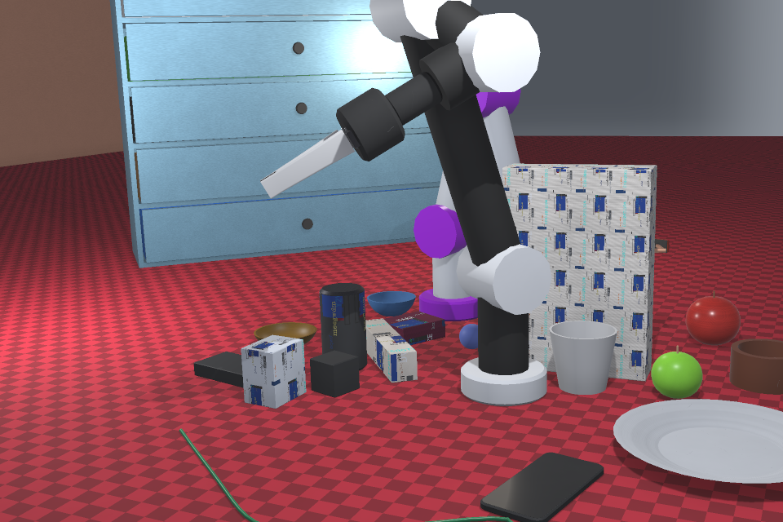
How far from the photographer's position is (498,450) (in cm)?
103.3

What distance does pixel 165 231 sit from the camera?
2.095 metres

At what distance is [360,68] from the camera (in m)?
2.179

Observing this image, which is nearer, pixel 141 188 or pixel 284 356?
pixel 284 356

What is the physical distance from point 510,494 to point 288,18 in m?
1.492

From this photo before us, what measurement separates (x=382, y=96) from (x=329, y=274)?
0.990 m

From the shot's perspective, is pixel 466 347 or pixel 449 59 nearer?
pixel 449 59

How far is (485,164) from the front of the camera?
111.0 centimetres

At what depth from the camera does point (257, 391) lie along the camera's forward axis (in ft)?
3.919

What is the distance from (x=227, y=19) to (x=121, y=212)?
1142 mm

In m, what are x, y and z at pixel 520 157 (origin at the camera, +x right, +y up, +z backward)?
(0.632, 0.504, -4.410)

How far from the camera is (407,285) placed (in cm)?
184.3

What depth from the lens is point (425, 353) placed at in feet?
4.583

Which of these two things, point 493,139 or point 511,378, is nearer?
point 511,378

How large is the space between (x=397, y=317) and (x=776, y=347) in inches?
22.76

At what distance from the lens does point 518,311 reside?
115.0 centimetres

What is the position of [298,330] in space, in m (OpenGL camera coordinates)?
(-0.153, -0.116, -1.496)
